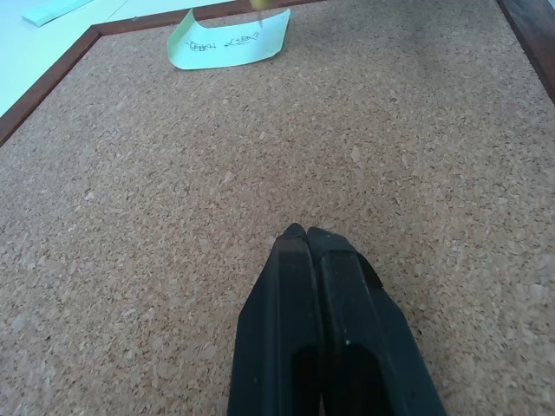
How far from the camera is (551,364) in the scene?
0.246ft

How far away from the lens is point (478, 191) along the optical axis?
0.106 meters

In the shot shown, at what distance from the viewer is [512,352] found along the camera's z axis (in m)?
0.078

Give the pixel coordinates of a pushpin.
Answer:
(261, 4)

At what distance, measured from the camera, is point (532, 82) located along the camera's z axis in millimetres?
130

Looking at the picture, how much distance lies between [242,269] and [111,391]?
48 millimetres

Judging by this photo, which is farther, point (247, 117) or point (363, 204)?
point (247, 117)

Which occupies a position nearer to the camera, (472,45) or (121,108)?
(472,45)

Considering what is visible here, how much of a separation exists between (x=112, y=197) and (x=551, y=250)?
0.492 feet

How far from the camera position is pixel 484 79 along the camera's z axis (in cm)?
13.7

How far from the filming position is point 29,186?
15.4cm

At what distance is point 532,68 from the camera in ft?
0.444

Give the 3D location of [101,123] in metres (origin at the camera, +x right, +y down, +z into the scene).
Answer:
(-0.092, -0.045, 0.175)

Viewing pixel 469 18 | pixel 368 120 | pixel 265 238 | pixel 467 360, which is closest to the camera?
pixel 467 360

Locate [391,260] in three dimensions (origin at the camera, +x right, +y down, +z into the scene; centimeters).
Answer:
(3.3, 1.5, 9.8)

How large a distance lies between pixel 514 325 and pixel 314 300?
5.3 centimetres

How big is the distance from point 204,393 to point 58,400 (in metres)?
0.042

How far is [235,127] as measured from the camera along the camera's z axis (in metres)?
0.150
